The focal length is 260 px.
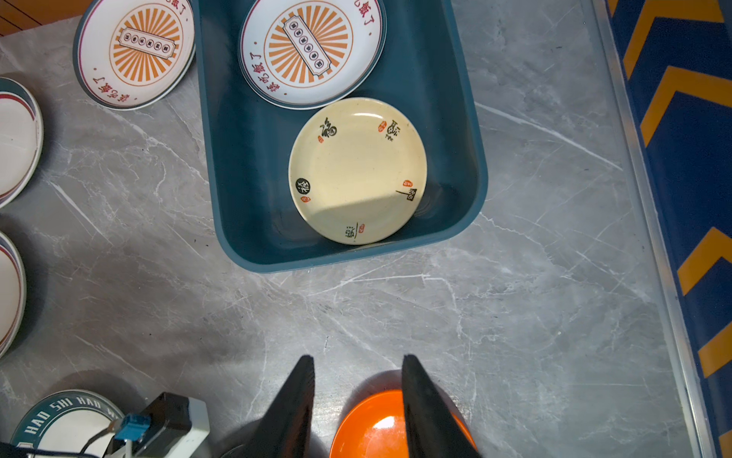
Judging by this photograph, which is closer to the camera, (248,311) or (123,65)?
(248,311)

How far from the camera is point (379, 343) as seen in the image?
0.282 m

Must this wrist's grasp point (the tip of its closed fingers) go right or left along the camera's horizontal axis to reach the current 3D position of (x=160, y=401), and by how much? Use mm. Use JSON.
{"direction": "left", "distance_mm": 161}

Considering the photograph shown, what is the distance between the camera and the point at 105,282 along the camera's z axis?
32.8cm

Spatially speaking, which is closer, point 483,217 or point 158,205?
point 483,217

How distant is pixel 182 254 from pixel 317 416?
9.46 inches

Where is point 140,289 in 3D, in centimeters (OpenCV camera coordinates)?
(-27.1, 7.9, 32.1)

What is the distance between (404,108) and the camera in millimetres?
299

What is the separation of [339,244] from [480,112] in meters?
0.213

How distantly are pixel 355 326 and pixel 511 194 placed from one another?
219 millimetres

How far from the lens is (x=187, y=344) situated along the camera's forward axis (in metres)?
0.307

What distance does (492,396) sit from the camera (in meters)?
0.265

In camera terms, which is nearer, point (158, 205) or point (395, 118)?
point (395, 118)

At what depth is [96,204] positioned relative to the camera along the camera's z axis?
34.0cm

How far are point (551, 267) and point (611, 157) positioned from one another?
128mm

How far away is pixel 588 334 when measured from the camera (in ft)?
0.853

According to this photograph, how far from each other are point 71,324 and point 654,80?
758 millimetres

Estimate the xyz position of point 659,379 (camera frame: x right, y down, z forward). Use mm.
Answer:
(293, 144, 250)

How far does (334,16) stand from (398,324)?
343 millimetres

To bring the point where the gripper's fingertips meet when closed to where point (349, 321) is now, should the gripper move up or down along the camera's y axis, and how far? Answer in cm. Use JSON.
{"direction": "down", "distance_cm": 5.4}

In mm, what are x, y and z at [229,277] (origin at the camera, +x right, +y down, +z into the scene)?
(-153, 63, 309)

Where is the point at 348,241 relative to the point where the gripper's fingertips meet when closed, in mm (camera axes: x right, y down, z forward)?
(-9, -30, 180)

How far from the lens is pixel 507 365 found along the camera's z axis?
0.872 feet

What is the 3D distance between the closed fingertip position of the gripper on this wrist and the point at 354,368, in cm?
21.4

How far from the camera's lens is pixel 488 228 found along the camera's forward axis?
0.920 feet
